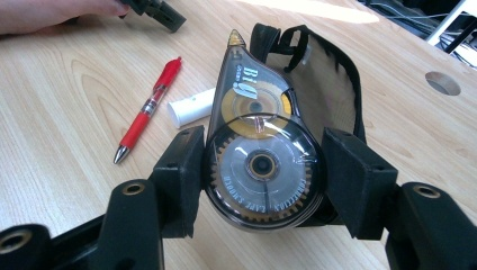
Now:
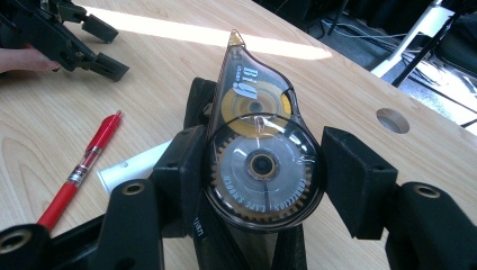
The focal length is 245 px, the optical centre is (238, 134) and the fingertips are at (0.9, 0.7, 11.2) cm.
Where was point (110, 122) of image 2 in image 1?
[172, 65]
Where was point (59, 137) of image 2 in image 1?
[127, 77]
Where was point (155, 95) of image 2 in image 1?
[210, 46]
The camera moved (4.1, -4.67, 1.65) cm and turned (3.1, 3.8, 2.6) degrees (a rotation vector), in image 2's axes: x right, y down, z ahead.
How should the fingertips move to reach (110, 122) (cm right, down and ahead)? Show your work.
Same point in image 1: (172, 65)
Lens distortion: small
Corrected for the turn = (172, 65) rotated by (-3.1, -3.8, -2.6) degrees = (152, 81)
Shift in x = 152 − 110 = 42 px
Pixels from centre = 152 − 238 = -86 px
Depth = (focal length × move right − pixels from centre × move ahead) / shift = (245 × 4.1 − (-86) × 1.65) / 42 = (1004.5 − (-141.9)) / 42 = 1146.4 / 42 = 27.3 cm
Right of the camera = (x − centre x) × depth / focal length = (110 − 238) × 27.3 / 245 = -14.3 cm
Down from the camera = (y − centre y) × depth / focal length = (122 − 134) × 27.3 / 245 = -1.3 cm
Offset = (right, down, depth) − fingertips = (-14.3, -1.3, 27.3) − (0.9, 0.7, 11.2) = (-15.2, -2.0, 16.1) cm
Is that point where the fingertips would close? no
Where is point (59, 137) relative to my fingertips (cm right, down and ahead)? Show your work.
Same point in image 1: (127, 77)
Lens distortion: small
Corrected for the turn = (127, 77) rotated by (-3.1, -3.8, -2.6) degrees = (106, 95)
Shift in x = 106 − 59 = 47 px
Pixels from centre = 106 − 238 = -132 px
Depth = (focal length × move right − pixels from centre × move ahead) / shift = (245 × 4.1 − (-132) × 1.65) / 47 = (1004.5 − (-217.8)) / 47 = 1222.3 / 47 = 26.0 cm
Right of the camera ≈ -19.2 cm
Down from the camera ≈ 0.3 cm
Offset = (right, down, depth) − fingertips = (-19.2, 0.3, 26.0) − (0.9, 0.7, 11.2) = (-20.1, -0.4, 14.8) cm
Is that point where the fingertips would close? no
